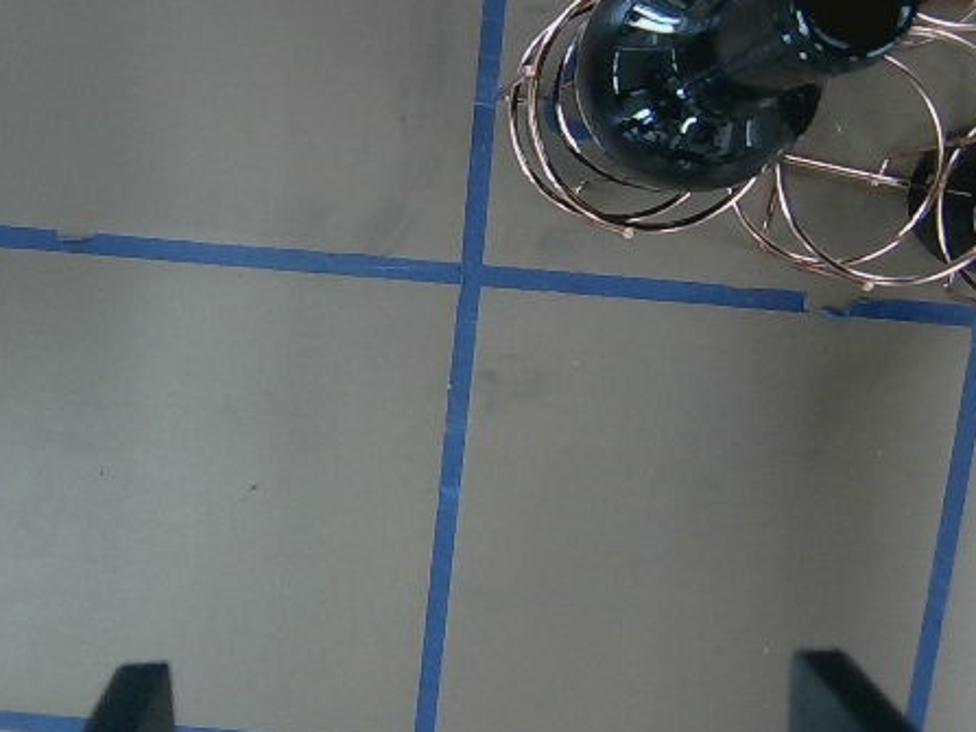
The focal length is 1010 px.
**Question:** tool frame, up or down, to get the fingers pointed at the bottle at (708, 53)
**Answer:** up

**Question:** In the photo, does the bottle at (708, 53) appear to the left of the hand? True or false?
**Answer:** False.

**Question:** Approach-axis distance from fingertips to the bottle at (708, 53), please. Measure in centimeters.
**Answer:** 10.8

